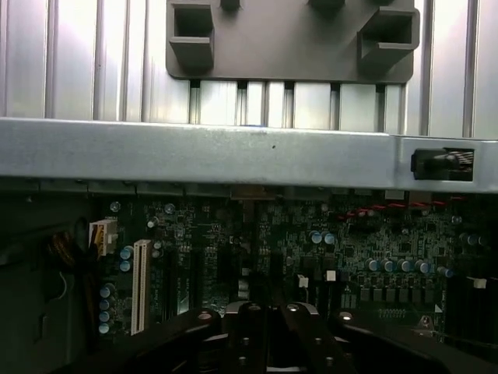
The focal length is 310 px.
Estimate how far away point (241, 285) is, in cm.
23.6
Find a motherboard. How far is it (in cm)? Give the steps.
Pixel: (379, 253)
Endpoints: (99, 266), (469, 264)
Apparent size = sqrt((469 - 99)^2 + (266 - 264)^2) = 370 px
Real size: about 29.4 cm
Distance = focal length * real size / apparent size = 310 * 29.4 / 370 = 24.6 cm
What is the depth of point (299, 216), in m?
0.241
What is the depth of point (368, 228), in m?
0.241
